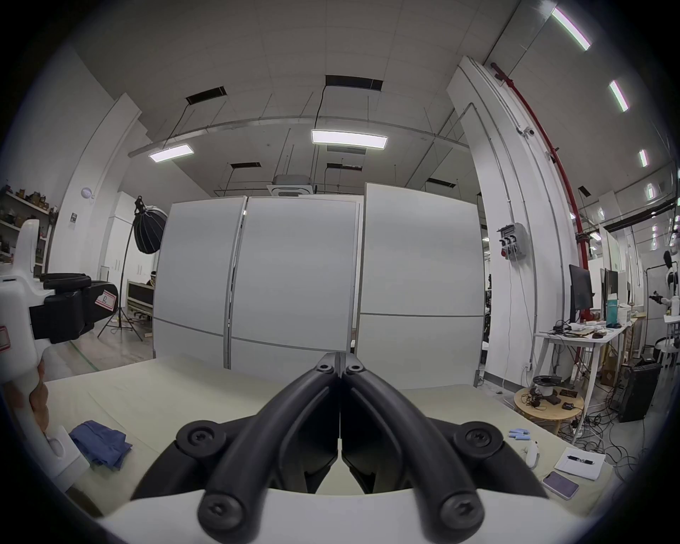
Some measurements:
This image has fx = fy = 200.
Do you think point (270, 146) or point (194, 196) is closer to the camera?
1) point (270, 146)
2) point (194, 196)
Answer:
1
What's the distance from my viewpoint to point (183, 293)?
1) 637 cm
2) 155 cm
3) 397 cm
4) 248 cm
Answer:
2
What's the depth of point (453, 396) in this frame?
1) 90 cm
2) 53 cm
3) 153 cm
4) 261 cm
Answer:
1
